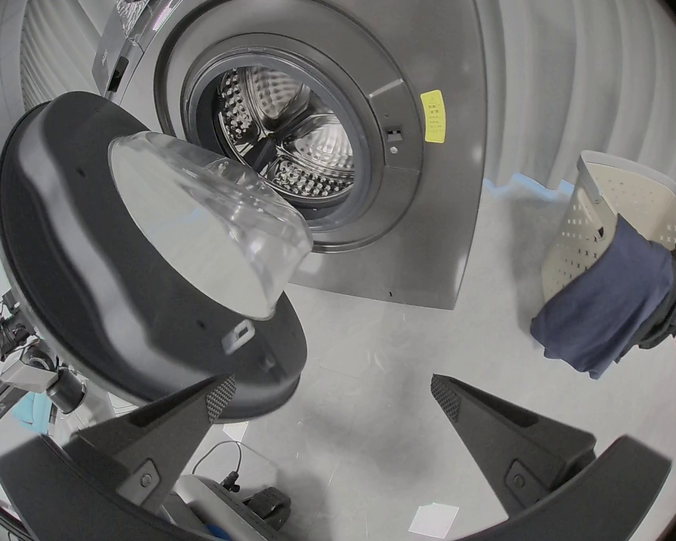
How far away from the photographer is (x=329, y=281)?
60.5 cm

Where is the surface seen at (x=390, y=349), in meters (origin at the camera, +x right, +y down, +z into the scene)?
(0.138, 0.207, 0.533)

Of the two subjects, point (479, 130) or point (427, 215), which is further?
point (427, 215)

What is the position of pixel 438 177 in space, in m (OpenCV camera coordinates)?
(0.121, -0.111, 0.232)

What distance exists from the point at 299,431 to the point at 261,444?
134 mm

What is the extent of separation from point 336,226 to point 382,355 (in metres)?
0.36

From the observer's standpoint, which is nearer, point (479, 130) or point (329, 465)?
point (479, 130)

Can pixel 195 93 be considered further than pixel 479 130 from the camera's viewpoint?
Yes

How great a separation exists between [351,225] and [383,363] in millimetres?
365

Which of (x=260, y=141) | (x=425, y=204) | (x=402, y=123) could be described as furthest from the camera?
(x=260, y=141)

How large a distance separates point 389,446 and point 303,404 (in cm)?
25.1

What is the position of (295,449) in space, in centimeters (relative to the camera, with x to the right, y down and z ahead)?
(-10.6, 47.4, 45.2)

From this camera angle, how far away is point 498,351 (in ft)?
1.41

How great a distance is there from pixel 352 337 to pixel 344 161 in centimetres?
48.8

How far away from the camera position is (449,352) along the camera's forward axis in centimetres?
47.7

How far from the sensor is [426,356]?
0.49 m

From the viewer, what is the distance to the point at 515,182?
0.67 metres

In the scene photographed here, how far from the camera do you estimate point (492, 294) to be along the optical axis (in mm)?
508

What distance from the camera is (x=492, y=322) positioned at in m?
0.47

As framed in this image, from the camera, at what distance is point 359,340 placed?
0.58m

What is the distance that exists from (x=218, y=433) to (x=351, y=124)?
0.87 meters

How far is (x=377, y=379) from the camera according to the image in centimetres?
50.2

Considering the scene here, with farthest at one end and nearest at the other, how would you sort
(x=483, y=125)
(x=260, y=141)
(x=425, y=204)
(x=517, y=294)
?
(x=260, y=141) > (x=517, y=294) > (x=425, y=204) > (x=483, y=125)
